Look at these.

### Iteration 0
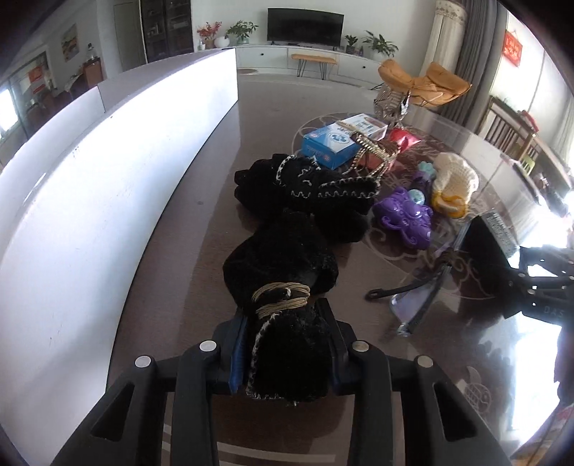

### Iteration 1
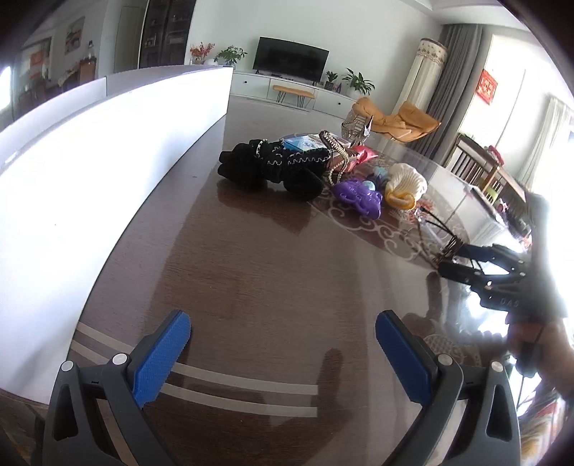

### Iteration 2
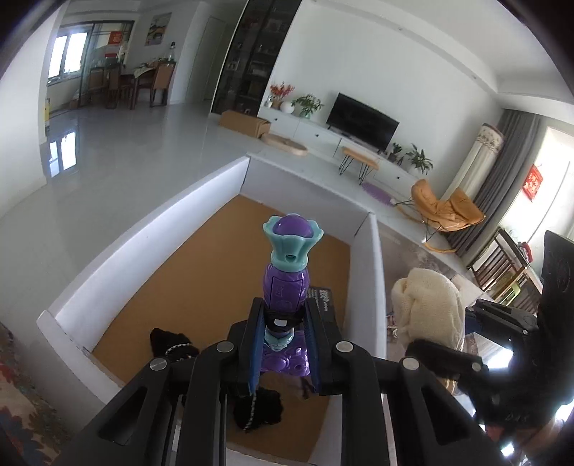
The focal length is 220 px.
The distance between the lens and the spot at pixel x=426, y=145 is 90.2in.
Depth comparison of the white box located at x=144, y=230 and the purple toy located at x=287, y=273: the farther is the white box.
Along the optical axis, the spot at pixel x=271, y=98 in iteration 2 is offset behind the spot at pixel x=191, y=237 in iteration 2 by 88.3in.
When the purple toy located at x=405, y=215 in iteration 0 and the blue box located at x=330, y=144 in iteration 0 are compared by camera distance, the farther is the blue box.
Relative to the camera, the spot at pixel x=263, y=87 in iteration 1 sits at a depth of 86.9in.
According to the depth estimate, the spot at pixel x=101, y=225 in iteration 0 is 3.9in from the camera.
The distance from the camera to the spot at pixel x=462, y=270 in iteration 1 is 6.5in.
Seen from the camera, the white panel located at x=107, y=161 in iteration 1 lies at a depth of 3.8in.
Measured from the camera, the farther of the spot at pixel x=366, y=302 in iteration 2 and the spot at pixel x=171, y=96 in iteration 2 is the spot at pixel x=171, y=96 in iteration 2.
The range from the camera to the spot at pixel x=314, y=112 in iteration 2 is 102.5in.
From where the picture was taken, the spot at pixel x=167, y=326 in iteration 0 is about 4.8in away.
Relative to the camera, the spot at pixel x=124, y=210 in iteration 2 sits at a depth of 43.9in.
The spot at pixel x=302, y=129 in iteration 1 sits 15.2in from the camera.
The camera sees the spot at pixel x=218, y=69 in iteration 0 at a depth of 8.1in.
